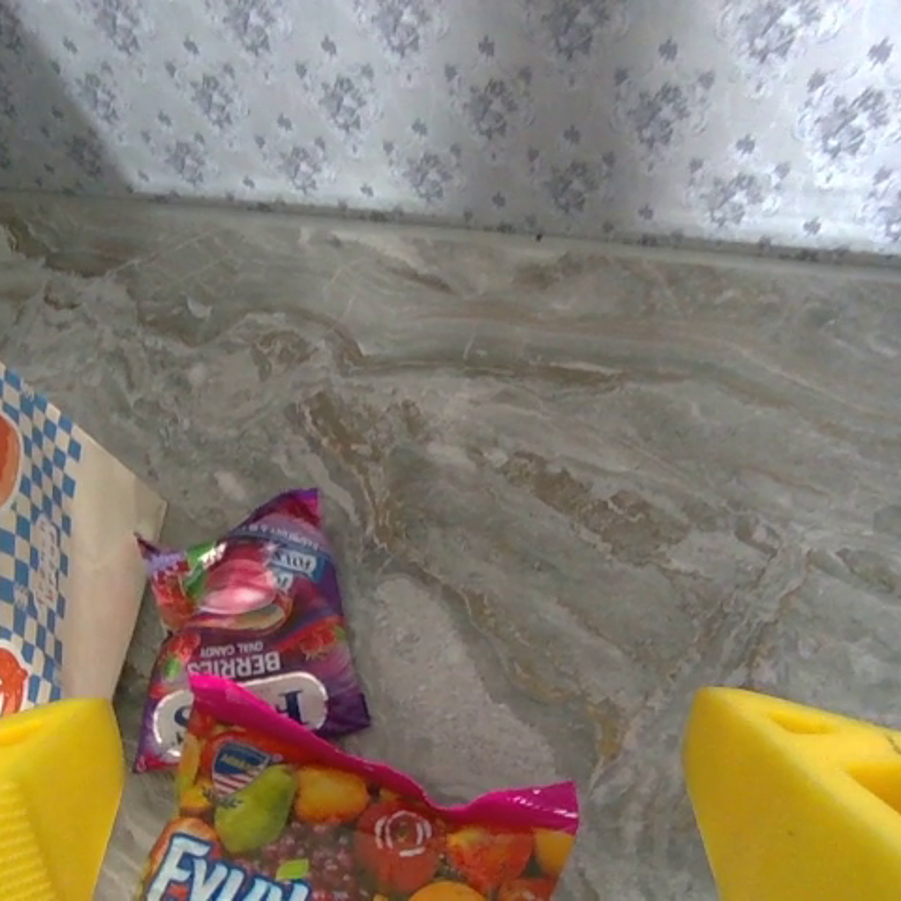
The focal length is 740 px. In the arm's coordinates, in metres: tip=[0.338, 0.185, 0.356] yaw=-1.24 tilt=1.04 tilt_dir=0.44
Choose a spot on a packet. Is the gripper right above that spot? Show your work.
Packet: at (286, 817)
Spot straight below the gripper: (523, 874)
Error right in the image ≈ -0.110 m
Error up in the image ≈ 0.026 m
Image right, in the arm's axes = (cos(yaw), sin(yaw)) = (cos(-1.24), sin(-1.24)) = (0.325, -0.946)
Image up, in the arm's axes = (-sin(yaw), cos(yaw)) = (0.946, 0.325)
Move = error right · image right + error up · image up = -0.110 · (0.325, -0.946) + 0.026 · (0.946, 0.325) = (-0.011, 0.113) m
New position = tip + move = (0.338, 0.185) + (-0.011, 0.113) = (0.327, 0.298) m
Distance to move = √((-0.011)² + 0.113²) = 0.114 m
Lined up (within 0.02 m)? 0.114 ≥ 0.02, so no
